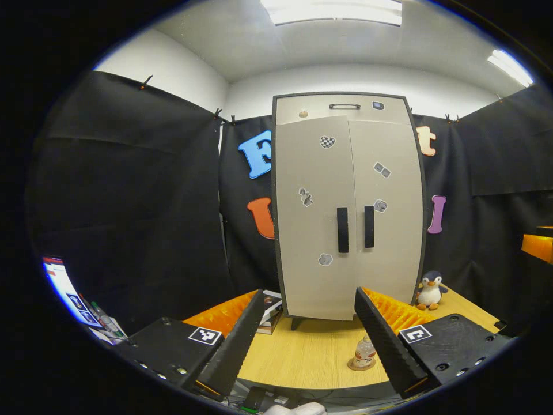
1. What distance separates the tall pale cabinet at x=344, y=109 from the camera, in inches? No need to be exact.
21 inches or so.
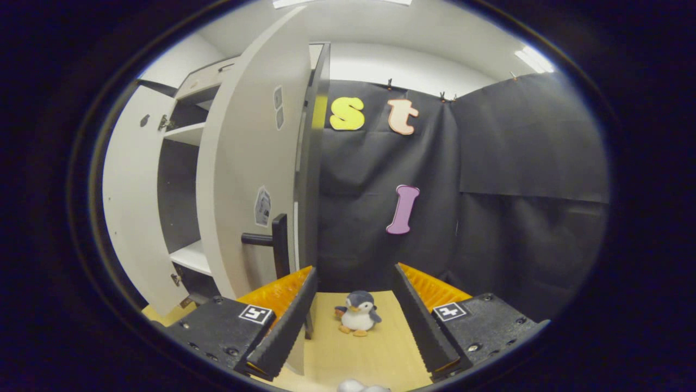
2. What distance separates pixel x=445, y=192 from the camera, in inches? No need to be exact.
36 inches or so.
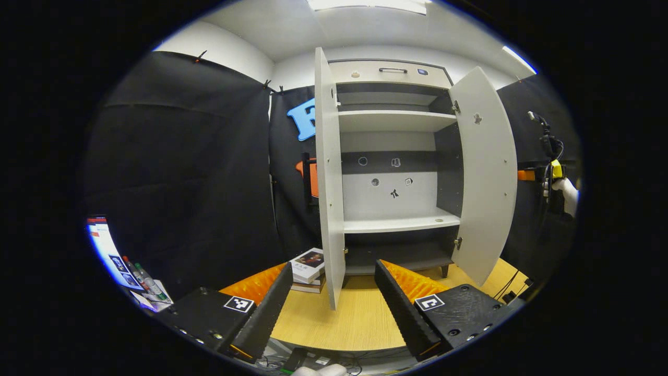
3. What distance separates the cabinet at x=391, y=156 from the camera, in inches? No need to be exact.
29 inches or so.
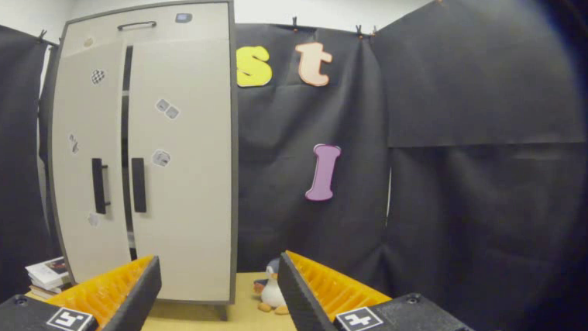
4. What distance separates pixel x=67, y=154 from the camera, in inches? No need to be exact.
17 inches or so.
